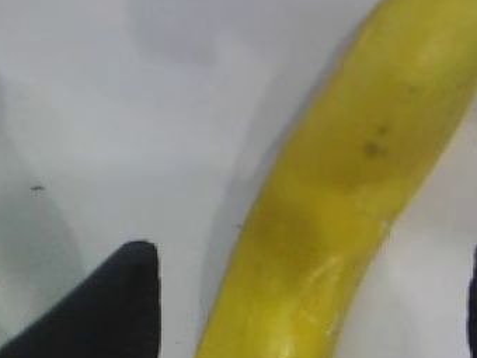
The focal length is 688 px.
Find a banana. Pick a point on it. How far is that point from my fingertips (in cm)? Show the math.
Where the fingertips would meet: at (313, 290), depth: about 12.0 cm
Banana: at (355, 201), depth: about 15.5 cm
Ahead = object depth - fingertip depth = 15.5 - 12.0 = 3.5 cm
Right of the fingertips: about 1.0 cm
Down from the fingertips: about -1.1 cm
Straight-line distance = sqrt(ahead^2 + right^2 + down^2) = sqrt(3.5^2 + 1.0^2 + (-1.1)^2) = 3.8 cm
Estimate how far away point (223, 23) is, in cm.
20.2
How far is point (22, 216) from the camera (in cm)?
22.8
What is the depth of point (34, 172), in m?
0.226
